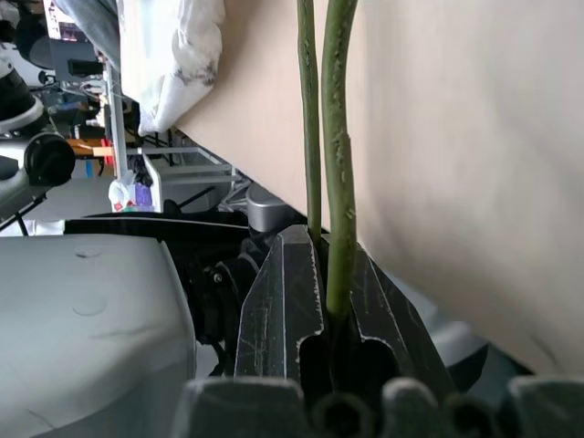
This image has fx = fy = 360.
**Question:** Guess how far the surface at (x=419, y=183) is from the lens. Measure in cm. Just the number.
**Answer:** 8.7

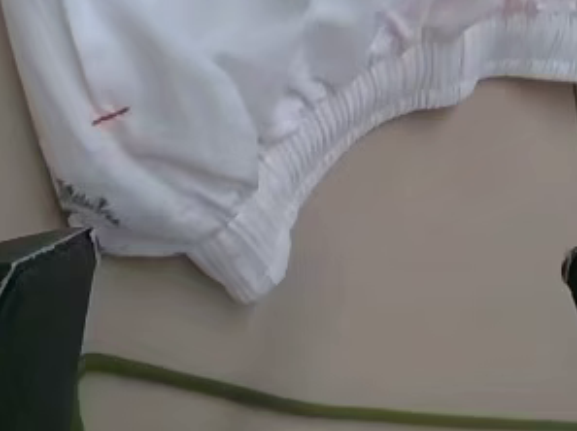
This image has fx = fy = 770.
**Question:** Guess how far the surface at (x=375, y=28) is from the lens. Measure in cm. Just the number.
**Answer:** 22.6

